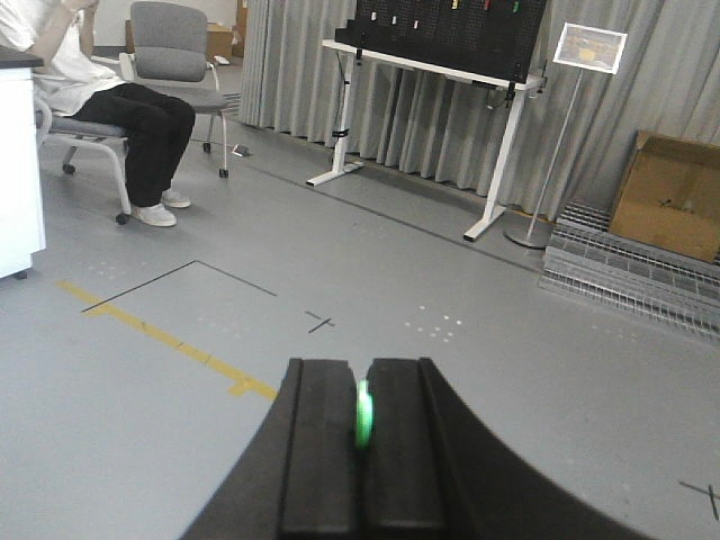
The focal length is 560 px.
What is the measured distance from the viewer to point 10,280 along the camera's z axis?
1986 mm

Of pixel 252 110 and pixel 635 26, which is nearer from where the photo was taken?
pixel 635 26

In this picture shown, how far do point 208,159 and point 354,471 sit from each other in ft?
11.883

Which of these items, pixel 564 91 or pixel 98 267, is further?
pixel 564 91

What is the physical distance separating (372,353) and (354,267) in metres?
0.655

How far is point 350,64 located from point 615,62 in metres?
1.456

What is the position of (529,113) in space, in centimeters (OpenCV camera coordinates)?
(101.4, -84.4, 336.3)

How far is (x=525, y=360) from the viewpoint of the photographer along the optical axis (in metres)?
2.061

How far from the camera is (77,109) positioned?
2.245 m

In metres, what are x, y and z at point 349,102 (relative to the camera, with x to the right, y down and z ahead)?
(-0.070, -0.927, 3.431)

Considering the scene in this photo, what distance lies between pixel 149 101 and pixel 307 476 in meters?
2.509

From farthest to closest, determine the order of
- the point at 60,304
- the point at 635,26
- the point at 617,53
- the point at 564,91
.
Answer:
the point at 564,91, the point at 635,26, the point at 617,53, the point at 60,304

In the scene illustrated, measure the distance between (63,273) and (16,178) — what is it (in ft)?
1.312

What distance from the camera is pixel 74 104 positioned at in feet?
7.340

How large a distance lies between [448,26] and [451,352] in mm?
1664

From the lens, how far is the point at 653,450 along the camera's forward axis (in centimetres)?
173.6

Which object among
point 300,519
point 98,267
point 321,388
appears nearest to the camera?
point 300,519

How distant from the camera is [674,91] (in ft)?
10.027

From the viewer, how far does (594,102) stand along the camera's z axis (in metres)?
3.190

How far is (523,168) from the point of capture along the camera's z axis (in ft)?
11.410

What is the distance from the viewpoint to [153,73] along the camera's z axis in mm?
3213

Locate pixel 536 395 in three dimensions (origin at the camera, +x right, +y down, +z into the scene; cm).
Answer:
(58.9, 48.0, 188.2)

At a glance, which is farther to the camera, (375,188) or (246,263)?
(375,188)
